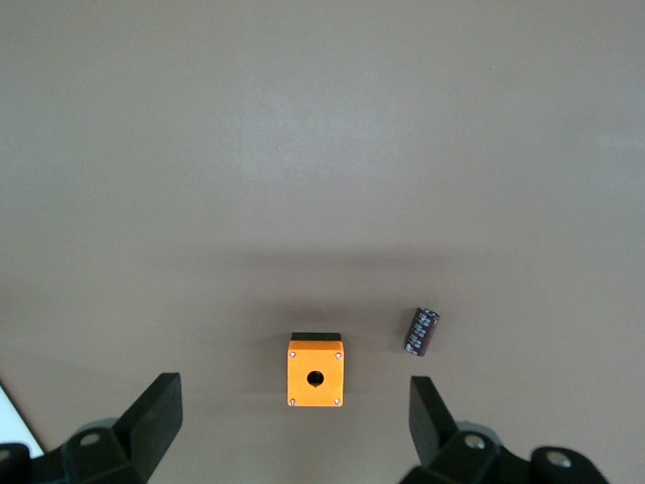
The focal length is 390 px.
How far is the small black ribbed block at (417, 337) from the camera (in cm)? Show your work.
Physical span: about 6.7 cm
Endpoints: (411, 354), (429, 309)
Span in pixels = sqrt((429 - 411)^2 + (354 - 309)^2) = 48 px
Depth = focal length * physical span / span in pixels = 390 * 6.7 / 48 = 54.4 cm
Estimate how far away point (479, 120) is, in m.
0.515
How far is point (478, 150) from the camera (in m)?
0.521
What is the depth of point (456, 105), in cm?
51.2
